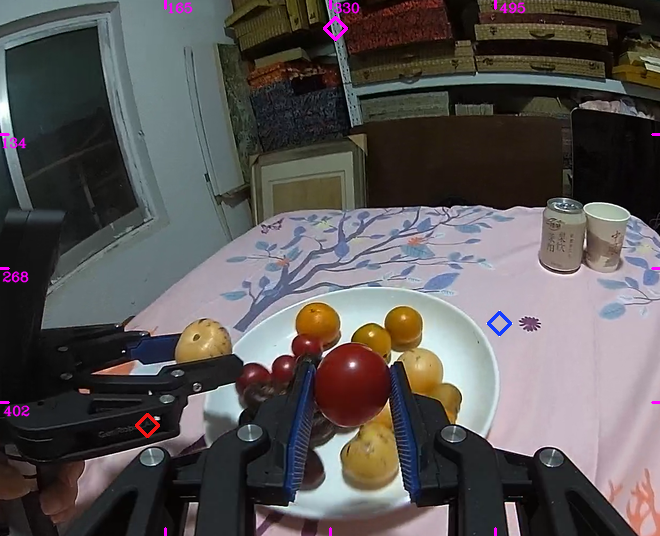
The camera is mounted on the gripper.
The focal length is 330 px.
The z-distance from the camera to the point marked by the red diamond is 11.1 centimetres.
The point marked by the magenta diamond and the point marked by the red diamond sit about 155.5 centimetres from each other.
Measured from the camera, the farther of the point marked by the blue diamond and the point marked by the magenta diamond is the point marked by the magenta diamond.
